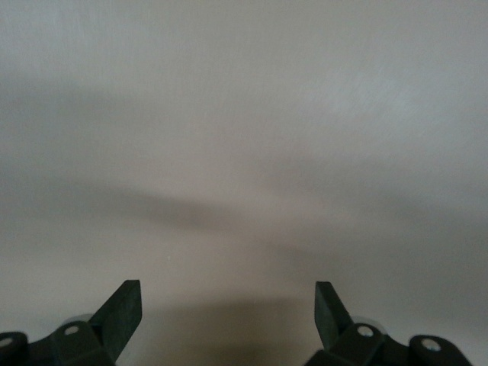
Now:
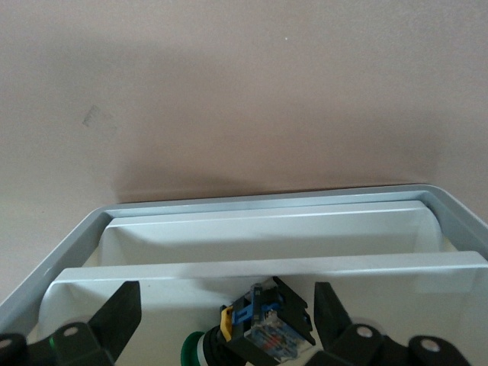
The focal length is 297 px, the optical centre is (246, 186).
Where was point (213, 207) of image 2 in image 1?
out of view
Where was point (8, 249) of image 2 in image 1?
out of view
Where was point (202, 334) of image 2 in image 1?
out of view
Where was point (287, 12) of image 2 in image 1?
[254, 291]
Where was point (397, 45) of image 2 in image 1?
hidden
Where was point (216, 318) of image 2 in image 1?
out of view
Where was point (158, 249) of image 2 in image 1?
out of view
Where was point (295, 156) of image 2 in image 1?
out of view
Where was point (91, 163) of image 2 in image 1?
out of view
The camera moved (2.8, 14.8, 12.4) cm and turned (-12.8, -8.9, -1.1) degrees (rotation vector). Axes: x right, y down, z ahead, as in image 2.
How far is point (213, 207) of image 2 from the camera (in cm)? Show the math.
In image 1: out of view, so can't triangulate
Depth ~ 24.2 cm
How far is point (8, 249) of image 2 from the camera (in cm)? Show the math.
In image 1: out of view, so can't triangulate
Depth ~ 30.5 cm
